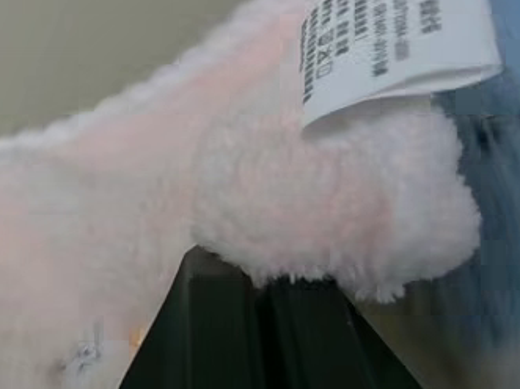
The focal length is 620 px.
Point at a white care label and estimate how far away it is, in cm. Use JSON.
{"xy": [399, 25], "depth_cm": 8.2}
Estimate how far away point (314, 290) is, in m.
0.071
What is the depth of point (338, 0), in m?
0.093
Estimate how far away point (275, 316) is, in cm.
7.1
